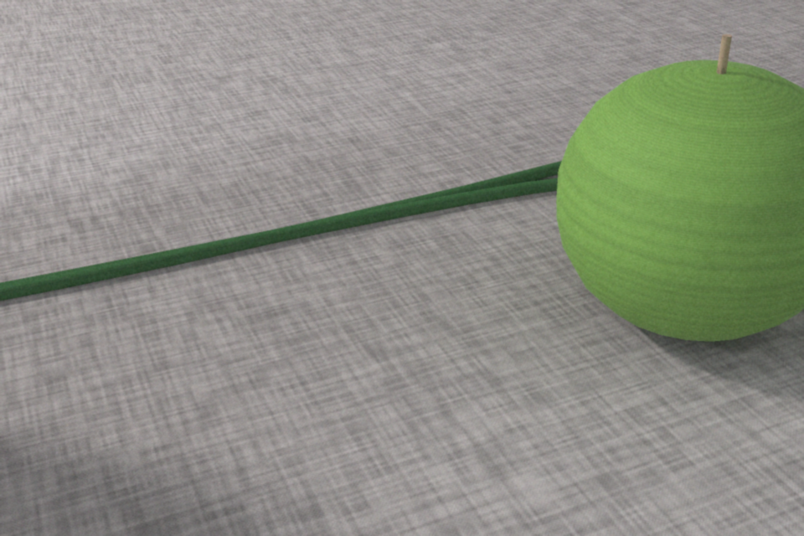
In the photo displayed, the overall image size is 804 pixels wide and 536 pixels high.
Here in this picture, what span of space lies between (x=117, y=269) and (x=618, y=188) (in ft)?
0.542

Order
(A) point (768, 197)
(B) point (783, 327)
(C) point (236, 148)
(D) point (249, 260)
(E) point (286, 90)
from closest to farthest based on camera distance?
(A) point (768, 197) → (B) point (783, 327) → (D) point (249, 260) → (C) point (236, 148) → (E) point (286, 90)

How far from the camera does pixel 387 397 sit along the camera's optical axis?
26.9 centimetres

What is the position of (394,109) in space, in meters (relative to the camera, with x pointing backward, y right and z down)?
(-0.451, -0.004, -0.073)

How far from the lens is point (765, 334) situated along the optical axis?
29.2 cm

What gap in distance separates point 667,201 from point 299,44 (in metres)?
0.328

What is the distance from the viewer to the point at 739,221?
0.799 ft

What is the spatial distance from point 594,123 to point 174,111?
24.2cm

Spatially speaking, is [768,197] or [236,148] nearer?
[768,197]

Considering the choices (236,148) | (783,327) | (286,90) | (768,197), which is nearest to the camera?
(768,197)

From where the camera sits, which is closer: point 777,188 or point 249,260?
point 777,188

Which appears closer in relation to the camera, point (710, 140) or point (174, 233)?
point (710, 140)

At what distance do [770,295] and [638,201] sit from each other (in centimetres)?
4.2

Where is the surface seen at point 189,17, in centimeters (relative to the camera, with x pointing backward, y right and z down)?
(-58.1, -12.5, -14.8)

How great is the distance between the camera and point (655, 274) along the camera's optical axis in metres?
0.255

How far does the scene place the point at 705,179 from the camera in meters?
0.244

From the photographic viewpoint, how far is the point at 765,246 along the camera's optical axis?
0.245 meters

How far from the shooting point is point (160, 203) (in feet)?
1.222

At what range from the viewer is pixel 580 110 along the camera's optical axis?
0.445 m

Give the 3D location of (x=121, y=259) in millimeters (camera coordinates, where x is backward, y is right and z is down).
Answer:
(-327, -93, -3)

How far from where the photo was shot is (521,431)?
0.256 metres

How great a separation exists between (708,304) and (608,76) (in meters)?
0.251

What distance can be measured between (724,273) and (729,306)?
0.011 meters
